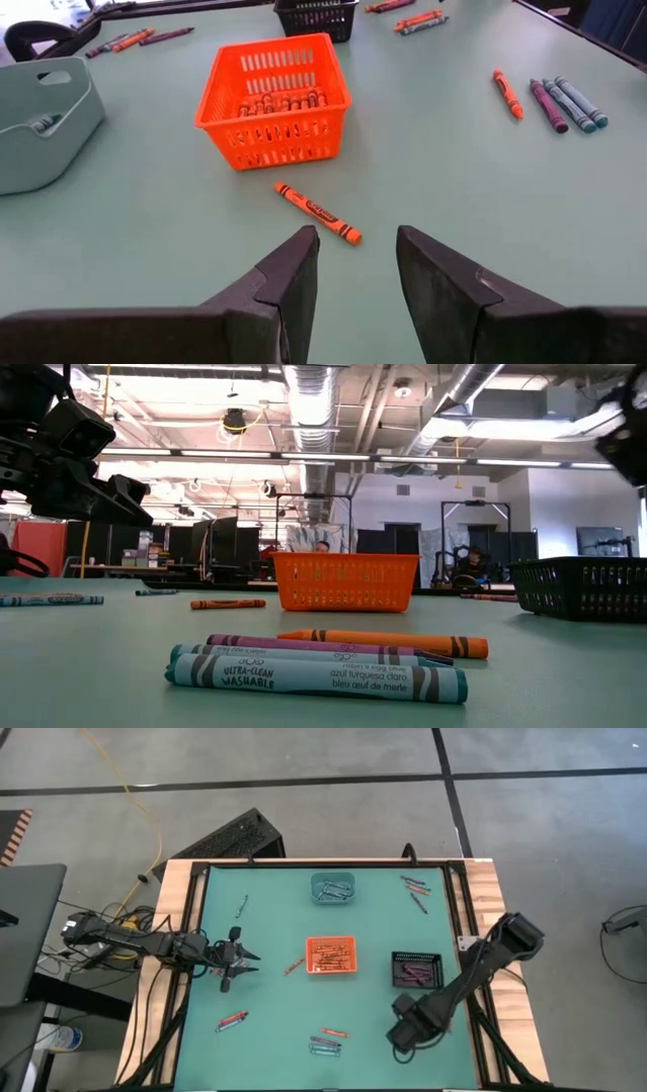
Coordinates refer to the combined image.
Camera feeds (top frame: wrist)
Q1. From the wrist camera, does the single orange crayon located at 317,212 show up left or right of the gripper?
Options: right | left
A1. left

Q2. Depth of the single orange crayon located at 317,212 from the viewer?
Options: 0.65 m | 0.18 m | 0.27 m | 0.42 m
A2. 0.27 m

